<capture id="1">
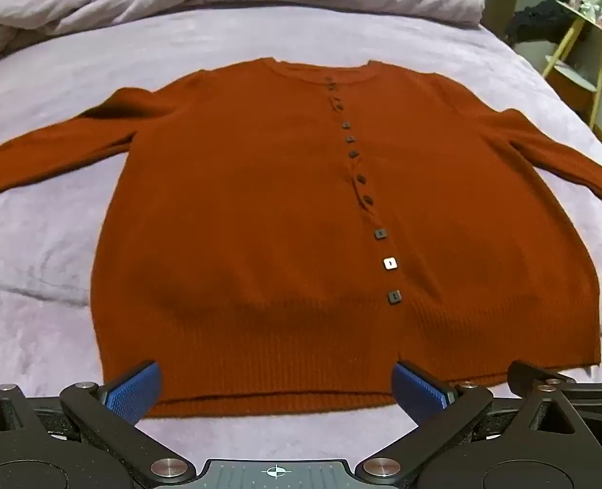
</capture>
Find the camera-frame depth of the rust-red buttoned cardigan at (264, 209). 0.260 m
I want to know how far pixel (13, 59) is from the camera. 0.681 m
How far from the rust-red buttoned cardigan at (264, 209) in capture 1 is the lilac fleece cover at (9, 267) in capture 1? 0.218 m
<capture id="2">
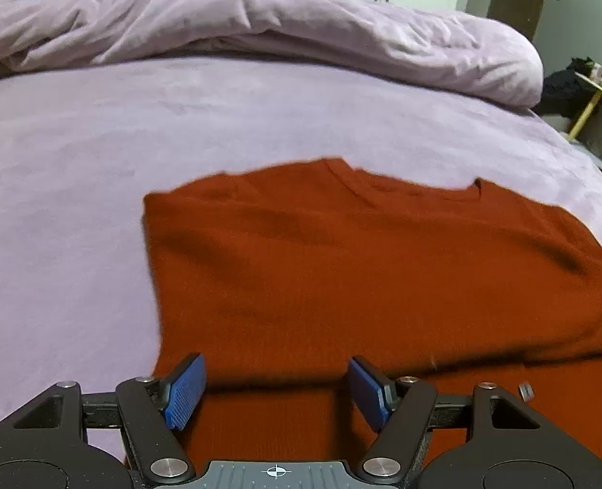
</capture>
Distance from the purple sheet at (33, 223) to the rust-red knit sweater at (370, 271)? 0.264 m
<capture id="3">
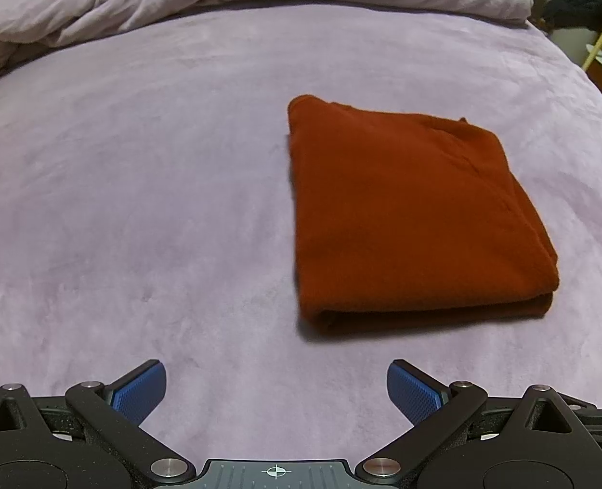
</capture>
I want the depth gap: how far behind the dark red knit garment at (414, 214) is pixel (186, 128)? 0.146 m
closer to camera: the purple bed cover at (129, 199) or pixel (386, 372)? pixel (386, 372)
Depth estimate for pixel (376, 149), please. 0.328 m
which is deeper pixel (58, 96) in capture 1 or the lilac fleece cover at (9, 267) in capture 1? pixel (58, 96) in capture 1
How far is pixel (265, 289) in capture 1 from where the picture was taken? 0.216 m
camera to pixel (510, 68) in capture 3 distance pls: 0.532 m
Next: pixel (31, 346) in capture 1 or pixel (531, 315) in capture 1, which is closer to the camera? pixel (31, 346) in capture 1
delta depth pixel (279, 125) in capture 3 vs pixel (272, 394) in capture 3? 0.173 m
